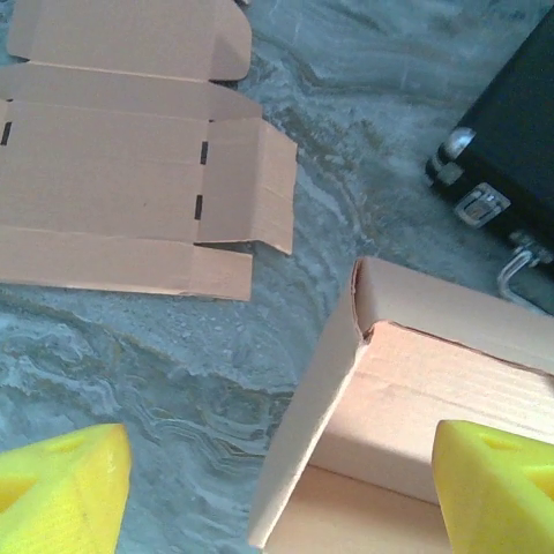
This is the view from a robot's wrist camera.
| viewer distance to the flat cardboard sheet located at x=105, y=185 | 328 mm. |
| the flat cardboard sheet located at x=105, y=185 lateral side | Left. |
